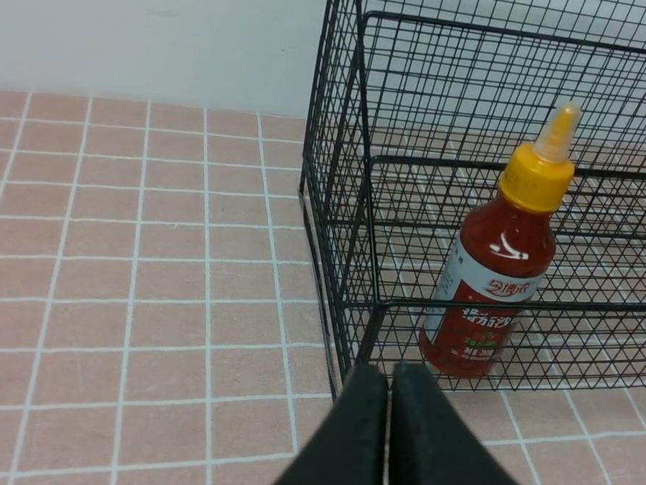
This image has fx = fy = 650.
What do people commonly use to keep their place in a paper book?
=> A bookmark
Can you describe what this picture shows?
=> A reddish-brown bottle with a yellow cap leans inside a black wire basket or rack on a tiled-looking surface, with dark gripper fingers at the bottom edge.
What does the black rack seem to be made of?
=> It seems to be made of thin metal wire with a black coating.
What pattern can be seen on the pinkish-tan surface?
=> It has a grid of pale lines that looks like square tiles.
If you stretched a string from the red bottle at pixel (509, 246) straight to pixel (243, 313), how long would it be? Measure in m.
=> 0.199
